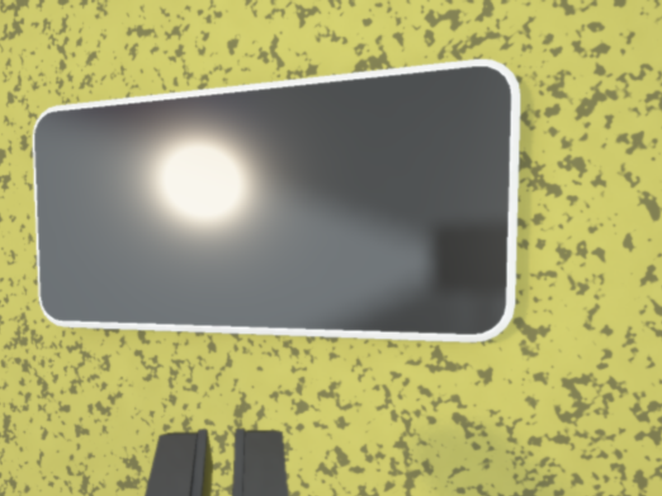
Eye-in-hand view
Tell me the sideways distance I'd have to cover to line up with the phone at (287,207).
1.4 cm to the right
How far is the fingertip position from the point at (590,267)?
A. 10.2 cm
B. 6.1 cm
A. 10.2 cm
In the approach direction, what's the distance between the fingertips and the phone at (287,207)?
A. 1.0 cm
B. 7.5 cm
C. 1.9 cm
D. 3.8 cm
B. 7.5 cm
